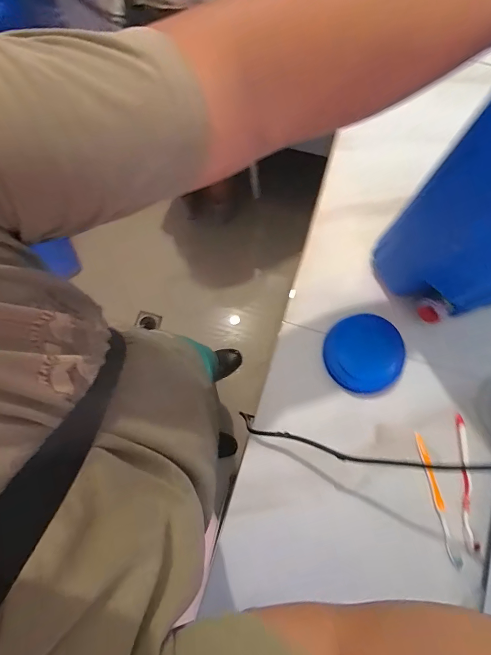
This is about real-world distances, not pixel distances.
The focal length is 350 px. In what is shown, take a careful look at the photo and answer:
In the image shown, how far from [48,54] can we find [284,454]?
1.665 feet

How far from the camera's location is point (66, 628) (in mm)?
181

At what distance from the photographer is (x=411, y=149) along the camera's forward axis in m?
0.667

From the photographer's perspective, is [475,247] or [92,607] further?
[475,247]

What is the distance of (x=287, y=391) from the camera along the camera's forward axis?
0.546 meters

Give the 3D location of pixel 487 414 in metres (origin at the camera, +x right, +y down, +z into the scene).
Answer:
(0.363, 0.131, 0.527)

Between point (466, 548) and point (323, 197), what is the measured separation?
1.876 feet

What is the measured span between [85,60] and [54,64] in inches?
0.60

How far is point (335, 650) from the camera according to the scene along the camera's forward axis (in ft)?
0.705

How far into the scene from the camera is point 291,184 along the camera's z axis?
4.363 feet

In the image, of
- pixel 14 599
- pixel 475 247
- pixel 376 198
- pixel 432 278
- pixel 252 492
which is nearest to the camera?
pixel 14 599

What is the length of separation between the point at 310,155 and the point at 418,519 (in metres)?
1.140

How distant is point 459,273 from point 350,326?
172mm

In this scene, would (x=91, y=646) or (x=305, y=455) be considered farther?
(x=305, y=455)

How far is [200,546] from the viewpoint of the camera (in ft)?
1.015

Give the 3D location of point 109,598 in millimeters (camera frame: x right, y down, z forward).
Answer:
(-80, 159, 207)

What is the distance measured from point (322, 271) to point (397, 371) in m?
0.202

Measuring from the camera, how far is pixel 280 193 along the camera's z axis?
53.72 inches

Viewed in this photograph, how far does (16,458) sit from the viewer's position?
20.3 cm

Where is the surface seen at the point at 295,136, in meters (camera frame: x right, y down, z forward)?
(0.038, -0.145, 0.267)

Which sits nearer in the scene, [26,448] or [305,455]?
[26,448]

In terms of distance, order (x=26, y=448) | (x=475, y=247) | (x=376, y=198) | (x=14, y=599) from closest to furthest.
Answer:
1. (x=14, y=599)
2. (x=26, y=448)
3. (x=475, y=247)
4. (x=376, y=198)

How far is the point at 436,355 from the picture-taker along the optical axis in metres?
0.555
